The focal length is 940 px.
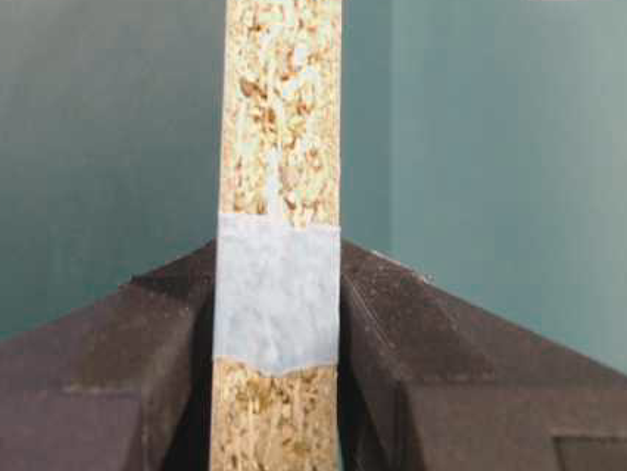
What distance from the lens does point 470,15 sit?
19.6cm

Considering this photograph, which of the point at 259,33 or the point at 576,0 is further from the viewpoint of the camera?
the point at 576,0

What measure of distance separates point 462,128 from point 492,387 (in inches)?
4.55

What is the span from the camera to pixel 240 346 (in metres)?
0.12

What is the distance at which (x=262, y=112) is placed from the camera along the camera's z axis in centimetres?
12.2

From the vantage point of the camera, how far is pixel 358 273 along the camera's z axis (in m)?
0.13

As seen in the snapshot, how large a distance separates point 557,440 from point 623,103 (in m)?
0.14

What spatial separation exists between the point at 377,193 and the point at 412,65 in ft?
0.09

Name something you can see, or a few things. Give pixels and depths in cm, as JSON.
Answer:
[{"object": "wooden board", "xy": [286, 61], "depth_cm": 12.4}]

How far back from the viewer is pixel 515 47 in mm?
196

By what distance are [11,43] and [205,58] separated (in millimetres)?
39

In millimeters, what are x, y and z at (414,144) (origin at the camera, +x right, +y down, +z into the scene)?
(20, -18, 190)

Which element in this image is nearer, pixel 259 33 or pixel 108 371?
pixel 108 371

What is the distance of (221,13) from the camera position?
189 mm

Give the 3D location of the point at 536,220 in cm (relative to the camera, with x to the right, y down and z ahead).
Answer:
(4.4, -0.3, 19.1)

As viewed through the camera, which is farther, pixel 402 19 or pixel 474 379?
pixel 402 19

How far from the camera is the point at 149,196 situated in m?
0.18

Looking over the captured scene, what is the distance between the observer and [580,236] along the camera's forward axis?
192mm
